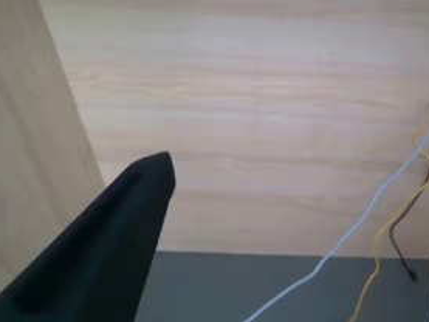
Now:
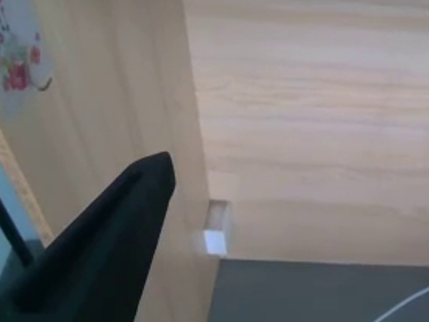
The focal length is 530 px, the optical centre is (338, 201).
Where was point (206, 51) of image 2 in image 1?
[68, 39]
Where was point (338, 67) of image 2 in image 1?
[202, 54]
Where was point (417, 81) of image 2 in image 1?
[284, 67]
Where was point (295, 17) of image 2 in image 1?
[147, 4]
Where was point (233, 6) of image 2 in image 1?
out of view
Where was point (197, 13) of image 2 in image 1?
[50, 0]
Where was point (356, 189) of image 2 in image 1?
[249, 178]
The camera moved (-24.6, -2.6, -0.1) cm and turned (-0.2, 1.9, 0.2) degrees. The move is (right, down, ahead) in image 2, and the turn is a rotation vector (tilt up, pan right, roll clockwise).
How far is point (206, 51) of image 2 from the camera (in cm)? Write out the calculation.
Match in image 1: (68, 39)
Lens distortion: small
With the camera's turn undone = (68, 39) rotated by (0.2, -1.9, -0.2) degrees = (45, 35)
Parallax in x = 45 - 206 = -161 px
Pixels from centre = 45 - 338 = -293 px
Depth = (focal length * move right - pixels from centre * move ahead) / parallax = (530 * (-24.6) - (-293) * (-0.1)) / (-161) = (-13038 - 29.3) / (-161) = -13067.3 / (-161) = 81.2 cm
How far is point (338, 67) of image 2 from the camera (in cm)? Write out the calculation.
Match in image 1: (202, 54)
Lens distortion: small
With the camera's turn undone = (202, 54) rotated by (0.2, -1.9, -0.2) degrees = (182, 51)
Parallax in x = 182 - 338 = -156 px
Pixels from centre = 182 - 338 = -156 px
Depth = (focal length * move right - pixels from centre * move ahead) / parallax = (530 * (-24.6) - (-156) * (-0.1)) / (-156) = (-13038 - 15.6) / (-156) = -13053.6 / (-156) = 83.7 cm
